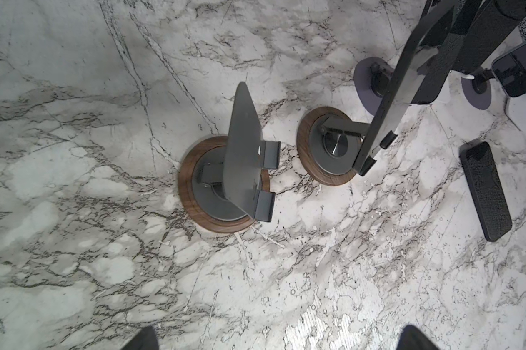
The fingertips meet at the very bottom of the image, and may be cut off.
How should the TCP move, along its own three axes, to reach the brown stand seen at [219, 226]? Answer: left: 0.053 metres; down: 0.071 metres; forward: 0.168 metres
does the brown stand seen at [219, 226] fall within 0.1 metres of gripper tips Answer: no
